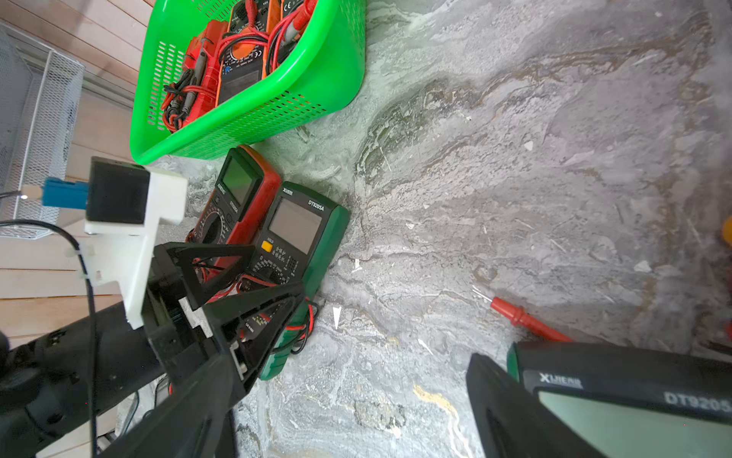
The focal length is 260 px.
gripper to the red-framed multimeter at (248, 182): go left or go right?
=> Pretty sure it's left.
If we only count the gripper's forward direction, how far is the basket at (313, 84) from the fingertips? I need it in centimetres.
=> 18 cm or so.
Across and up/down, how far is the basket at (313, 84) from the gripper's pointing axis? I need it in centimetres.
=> Go 3 cm left and 9 cm up.
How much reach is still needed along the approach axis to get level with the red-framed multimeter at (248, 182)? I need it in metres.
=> Around 0.23 m to go.
